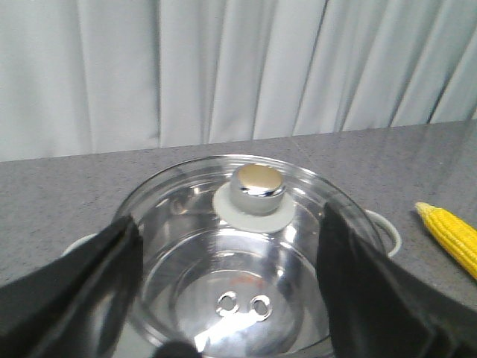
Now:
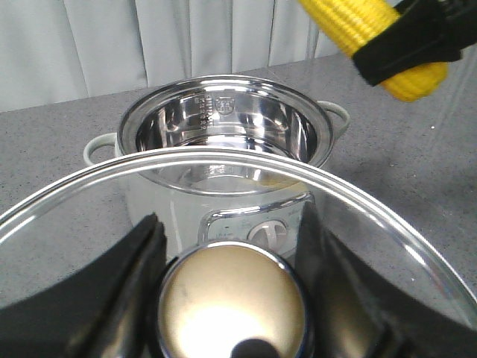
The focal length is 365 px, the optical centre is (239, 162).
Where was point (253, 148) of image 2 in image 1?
[275, 253]
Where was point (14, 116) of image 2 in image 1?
[4, 169]
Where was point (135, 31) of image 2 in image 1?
[153, 90]
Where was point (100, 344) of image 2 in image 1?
on the gripper
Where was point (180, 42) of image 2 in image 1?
[201, 104]
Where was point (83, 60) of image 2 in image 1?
[91, 114]
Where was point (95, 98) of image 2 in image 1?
[98, 156]
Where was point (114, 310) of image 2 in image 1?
on the gripper
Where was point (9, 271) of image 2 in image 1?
out of view
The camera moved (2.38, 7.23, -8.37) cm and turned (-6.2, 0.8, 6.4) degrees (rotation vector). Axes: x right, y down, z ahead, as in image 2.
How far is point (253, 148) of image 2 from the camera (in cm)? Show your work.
Match in image 1: (275, 253)
Lens distortion: small
Without the rotation = (275, 253) rotated by (6.2, -0.8, -6.4) degrees = (277, 208)
Shift in y = 208 - 148 = 60 px
Pixels from centre = 208 - 162 = 46 px
Depth = (focal length · move down - pixels from centre · move ahead) / shift = (365 · 7.23 - 46 · (-8.37)) / 60 = (2638.95 - (-385.02)) / 60 = 3023.97 / 60 = 50.4 cm
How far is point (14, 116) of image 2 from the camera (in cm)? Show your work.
Match in image 1: (4, 169)
Lens distortion: small
Without the rotation = (4, 169) rotated by (6.2, -0.8, -6.4) degrees = (-3, 156)
Shift in y = 156 - 116 = 40 px
Pixels from centre = 156 - 162 = -6 px
Depth = (focal length · move down - pixels from centre · move ahead) / shift = (365 · 7.23 - (-6) · (-8.37)) / 40 = (2638.95 - 50.22) / 40 = 2588.73 / 40 = 64.7 cm
